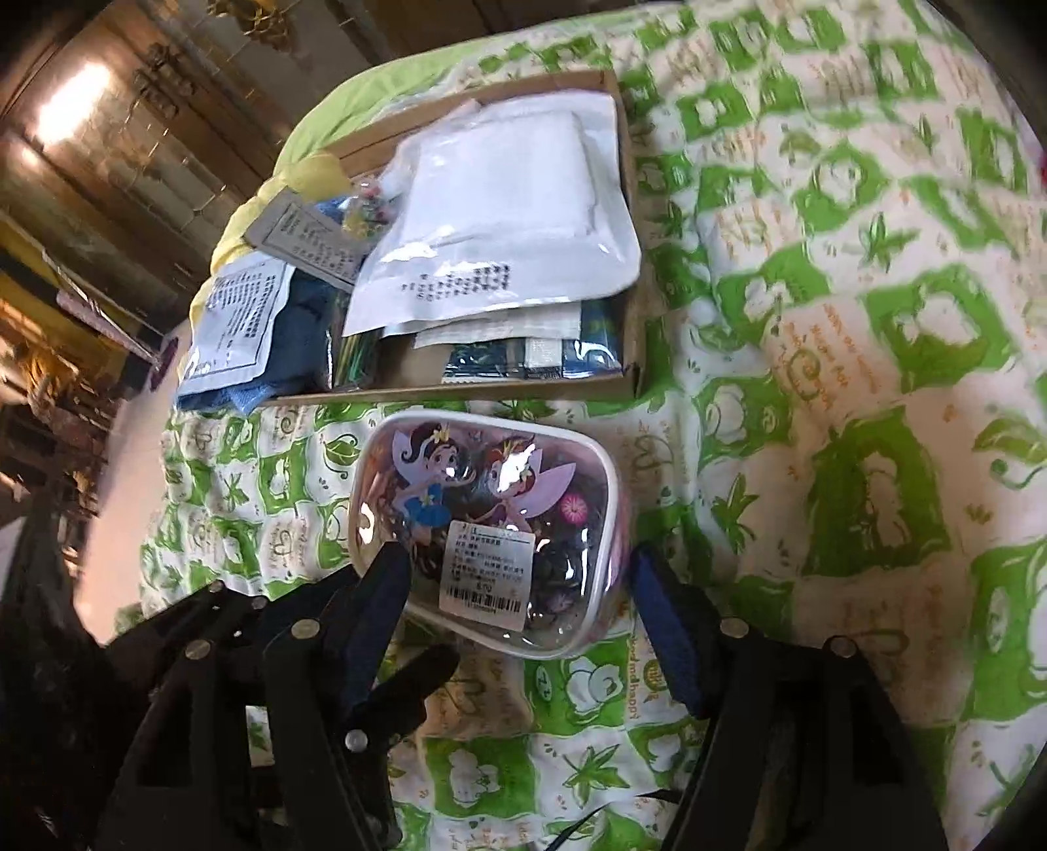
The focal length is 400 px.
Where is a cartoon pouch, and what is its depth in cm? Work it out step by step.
Location: (510, 518)
Edges: (470, 638), (506, 420)
Apparent span = √((506 − 470)² + (638 − 420)²) = 221 px
Physical span ≈ 6.7 cm
Distance = focal length × physical span ÷ apparent span = 400 × 6.7 ÷ 221 = 12.1 cm
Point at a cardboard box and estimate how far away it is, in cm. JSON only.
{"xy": [409, 374], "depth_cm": 18.3}
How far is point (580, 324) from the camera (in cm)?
13.4
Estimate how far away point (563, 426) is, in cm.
15.5
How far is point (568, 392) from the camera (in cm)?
14.3
